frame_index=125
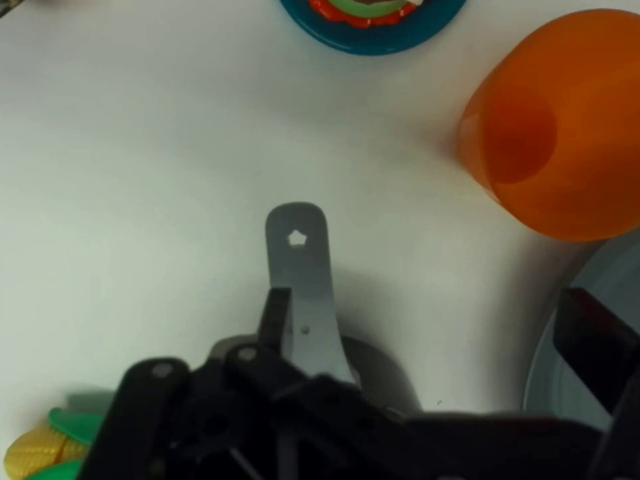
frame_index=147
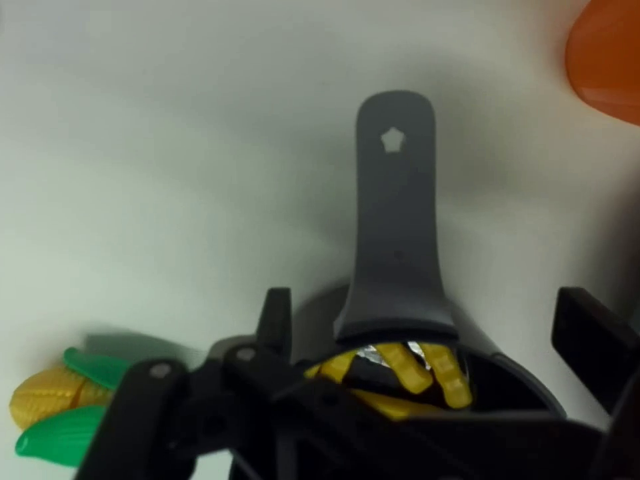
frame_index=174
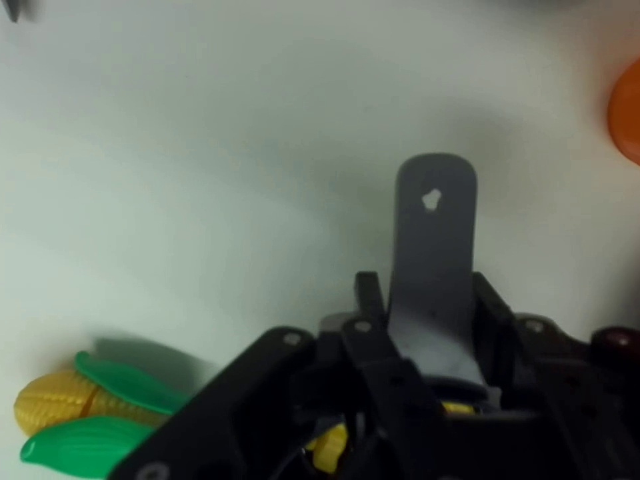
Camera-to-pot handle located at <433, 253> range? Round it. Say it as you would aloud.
fifteen centimetres

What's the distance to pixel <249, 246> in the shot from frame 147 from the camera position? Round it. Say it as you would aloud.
twenty-three centimetres

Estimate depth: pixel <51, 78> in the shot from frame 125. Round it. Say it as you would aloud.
twenty-five centimetres

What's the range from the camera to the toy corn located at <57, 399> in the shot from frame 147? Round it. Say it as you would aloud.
twenty-one centimetres

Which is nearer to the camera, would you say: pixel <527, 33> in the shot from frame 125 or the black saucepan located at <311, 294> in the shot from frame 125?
the black saucepan located at <311, 294> in the shot from frame 125

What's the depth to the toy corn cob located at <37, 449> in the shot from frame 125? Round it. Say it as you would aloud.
twenty-five centimetres

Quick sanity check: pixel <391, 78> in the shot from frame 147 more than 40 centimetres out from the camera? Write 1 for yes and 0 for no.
0

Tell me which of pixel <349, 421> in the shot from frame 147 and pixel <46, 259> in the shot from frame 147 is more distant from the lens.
pixel <46, 259> in the shot from frame 147

